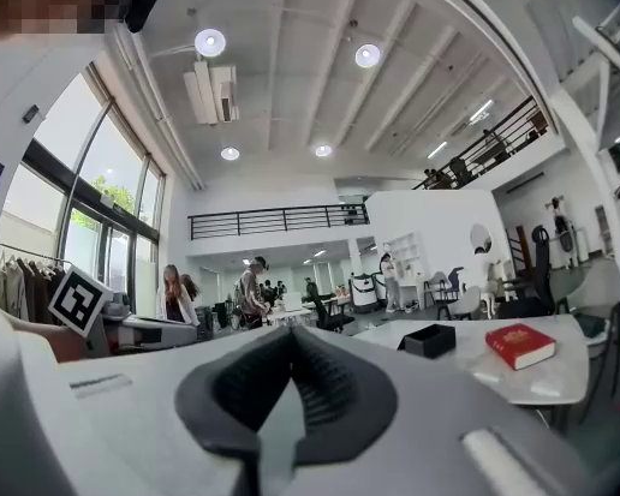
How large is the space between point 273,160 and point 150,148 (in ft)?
13.305

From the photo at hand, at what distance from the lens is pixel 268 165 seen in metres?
5.998

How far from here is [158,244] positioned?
347.6 centimetres

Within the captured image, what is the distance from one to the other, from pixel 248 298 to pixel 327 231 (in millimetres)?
3854

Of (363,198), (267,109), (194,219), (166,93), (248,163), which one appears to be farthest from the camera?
(363,198)

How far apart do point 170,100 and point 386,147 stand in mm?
7965

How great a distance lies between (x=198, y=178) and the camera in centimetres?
465.5

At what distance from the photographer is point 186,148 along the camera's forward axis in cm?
471.6

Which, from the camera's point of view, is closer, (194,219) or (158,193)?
(158,193)

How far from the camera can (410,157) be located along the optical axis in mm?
7789

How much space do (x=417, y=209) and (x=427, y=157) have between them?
215.14 inches

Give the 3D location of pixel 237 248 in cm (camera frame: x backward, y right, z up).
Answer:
(-509.3, -214.1, -1.5)

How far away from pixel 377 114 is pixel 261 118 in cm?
406.7

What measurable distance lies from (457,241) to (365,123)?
5103mm

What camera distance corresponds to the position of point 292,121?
5.153 m

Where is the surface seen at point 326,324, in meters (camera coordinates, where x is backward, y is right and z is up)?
(-2.748, 0.265, -1.201)

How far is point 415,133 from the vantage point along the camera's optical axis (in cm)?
603.3

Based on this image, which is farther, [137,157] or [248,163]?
[248,163]

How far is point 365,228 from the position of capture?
6342mm

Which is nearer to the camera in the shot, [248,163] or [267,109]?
[267,109]

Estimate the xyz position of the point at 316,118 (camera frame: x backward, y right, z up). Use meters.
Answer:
(-5.241, 0.301, 4.320)

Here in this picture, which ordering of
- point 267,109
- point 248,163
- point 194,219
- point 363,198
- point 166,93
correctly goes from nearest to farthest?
point 166,93, point 267,109, point 194,219, point 248,163, point 363,198

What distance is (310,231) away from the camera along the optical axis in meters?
5.766
